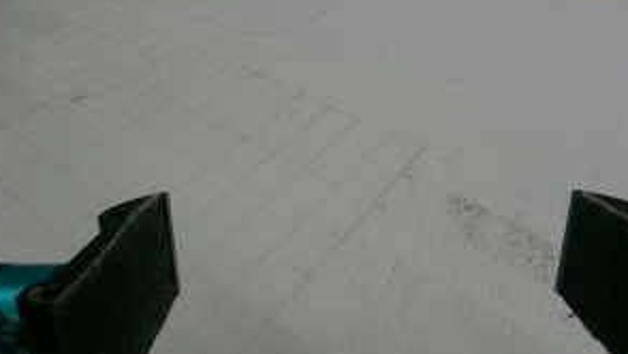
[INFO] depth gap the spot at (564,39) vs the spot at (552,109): 2.1 inches.
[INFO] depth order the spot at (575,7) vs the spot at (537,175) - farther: The spot at (575,7).
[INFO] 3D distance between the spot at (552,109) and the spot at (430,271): 5.2 inches.
